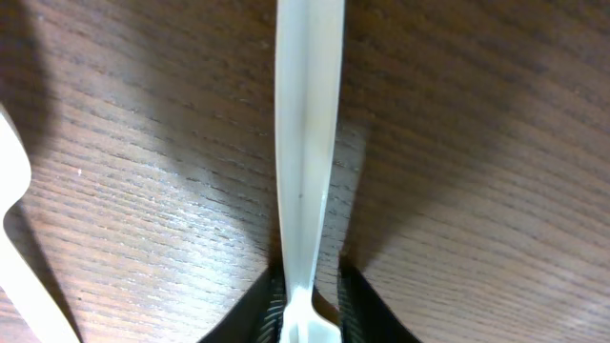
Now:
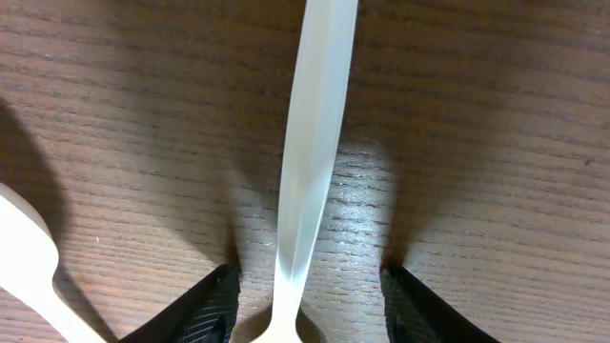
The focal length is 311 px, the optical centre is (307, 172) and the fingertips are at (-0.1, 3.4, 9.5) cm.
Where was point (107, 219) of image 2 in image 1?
[102, 150]
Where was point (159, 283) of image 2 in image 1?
[142, 237]
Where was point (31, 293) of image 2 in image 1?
out of view
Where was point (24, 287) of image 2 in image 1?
out of view
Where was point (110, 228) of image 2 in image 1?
[102, 161]
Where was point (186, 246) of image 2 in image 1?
[192, 199]
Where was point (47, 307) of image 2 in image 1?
out of view
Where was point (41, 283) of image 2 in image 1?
out of view
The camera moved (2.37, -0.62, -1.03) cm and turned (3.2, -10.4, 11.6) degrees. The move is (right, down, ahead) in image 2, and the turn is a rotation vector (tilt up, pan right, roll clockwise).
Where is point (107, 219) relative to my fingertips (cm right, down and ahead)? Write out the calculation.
Match in image 1: (102, 150)
Lens distortion: small
Corrected for the turn = (102, 150) rotated by (-3.2, 10.4, -11.6) degrees = (176, 201)
Disparity in x = 176 - 107 = 69 px
Pixels from centre = 176 - 307 = -131 px
Depth = (focal length * move right - pixels from centre * move ahead) / disparity = (311 * 2.37 - (-131) * (-1.03)) / 69 = (737.07 - 134.93) / 69 = 602.14 / 69 = 8.7 cm
Right of the camera = (x - centre x) * depth / focal length = (107 - 307) * 8.7 / 311 = -5.6 cm
Down from the camera = (y - centre y) * depth / focal length = (219 - 172) * 8.7 / 311 = 1.3 cm
Offset = (right, down, depth) - fingertips = (-5.6, 1.3, 8.7) - (-0.1, 3.4, 9.5) = (-5.5, -2.1, -0.8) cm
Between the fingers? no
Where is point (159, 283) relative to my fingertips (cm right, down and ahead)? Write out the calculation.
Match in image 1: (142, 237)
Lens distortion: small
Corrected for the turn = (142, 237) rotated by (-3.2, 10.4, -11.6) degrees = (223, 275)
Disparity in x = 223 - 159 = 64 px
Pixels from centre = 223 - 307 = -84 px
Depth = (focal length * move right - pixels from centre * move ahead) / disparity = (311 * 2.37 - (-84) * (-1.03)) / 64 = (737.07 - 86.52) / 64 = 650.55 / 64 = 10.2 cm
Right of the camera = (x - centre x) * depth / focal length = (159 - 307) * 10.2 / 311 = -4.9 cm
Down from the camera = (y - centre y) * depth / focal length = (283 - 172) * 10.2 / 311 = 3.6 cm
Offset = (right, down, depth) - fingertips = (-4.9, 3.6, 10.2) - (-0.1, 3.4, 9.5) = (-4.8, 0.2, 0.7) cm
Between the fingers? maybe
